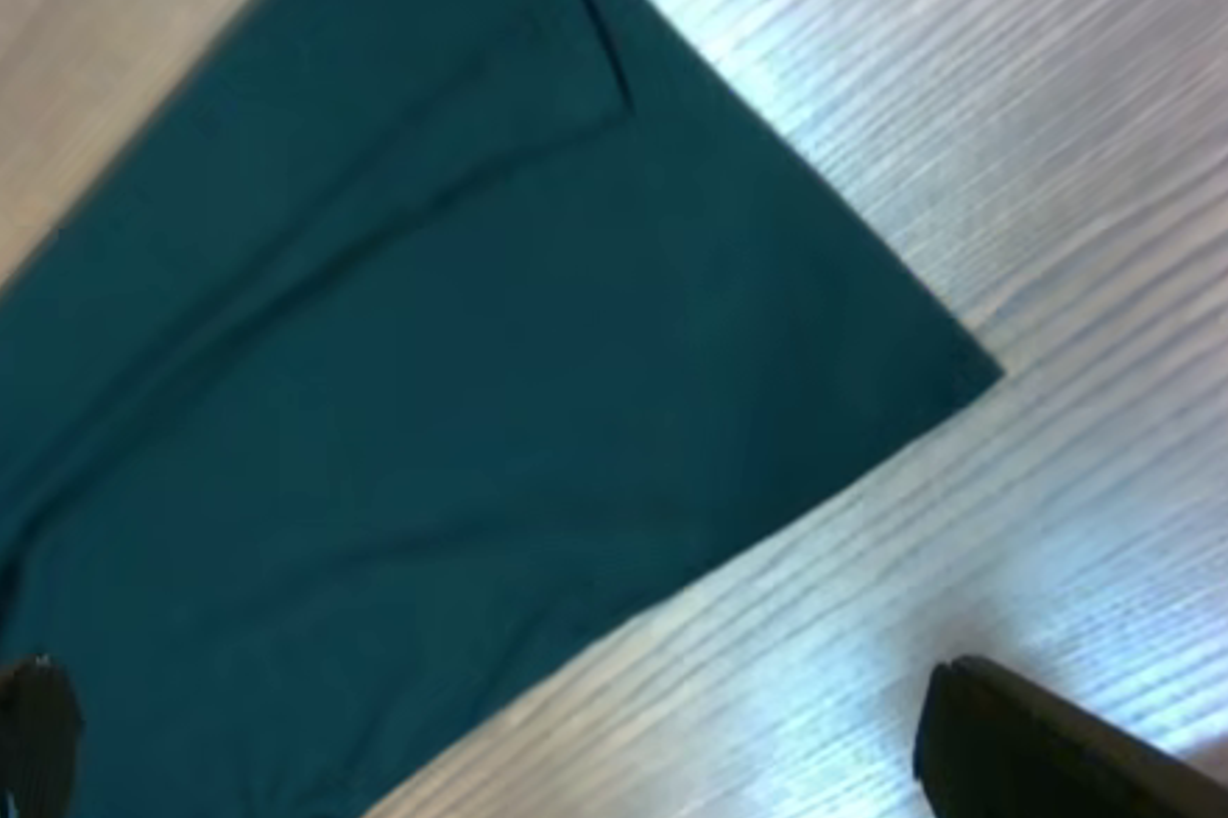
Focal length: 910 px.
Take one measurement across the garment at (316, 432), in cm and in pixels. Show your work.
True size ≈ 32.4 cm
Edges: (91, 200), (548, 670)
Apparent size = √((548 - 91)² + (670 - 200)²) = 656 px
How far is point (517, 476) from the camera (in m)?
0.40
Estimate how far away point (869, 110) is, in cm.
33.7
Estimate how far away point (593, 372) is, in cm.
38.7
